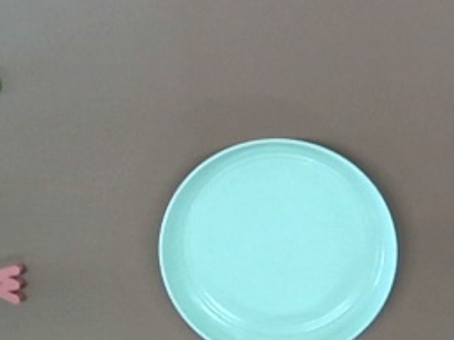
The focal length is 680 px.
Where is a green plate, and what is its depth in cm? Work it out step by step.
Position in the image: (277, 251)
Edge pixels: (158, 251), (397, 251)
Apparent span = 397 - 158 = 239 px
Real span ≈ 19.9 cm
Depth = focal length · real span / apparent span = 680 · 19.9 / 239 = 56.6 cm
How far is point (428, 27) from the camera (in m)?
0.551
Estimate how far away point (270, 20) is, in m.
0.552
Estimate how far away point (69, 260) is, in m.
0.595
